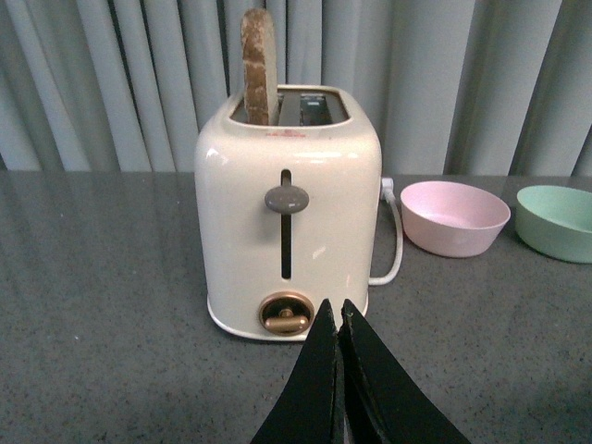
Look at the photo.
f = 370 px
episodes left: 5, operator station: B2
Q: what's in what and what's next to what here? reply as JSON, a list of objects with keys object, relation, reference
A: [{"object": "bread slice", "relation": "in", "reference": "white toaster"}, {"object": "pink bowl", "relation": "next to", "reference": "green bowl"}, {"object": "white toaster", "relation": "on", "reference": "dark grey surface"}]
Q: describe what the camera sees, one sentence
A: A white toaster with a slice of bread sticking out of its slot stands on a dark grey surface, with a pink bowl and a green bowl to the right, a grey curtain behind, and dark gripper fingers at the bottom.
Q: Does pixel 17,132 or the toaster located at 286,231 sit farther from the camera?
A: pixel 17,132
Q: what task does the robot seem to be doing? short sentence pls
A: It seems to be making toast.
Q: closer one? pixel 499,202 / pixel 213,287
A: pixel 213,287
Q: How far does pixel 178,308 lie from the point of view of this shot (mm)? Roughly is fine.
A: 325 mm
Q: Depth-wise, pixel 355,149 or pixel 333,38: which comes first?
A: pixel 355,149
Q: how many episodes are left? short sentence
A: There are 5 episodes left.
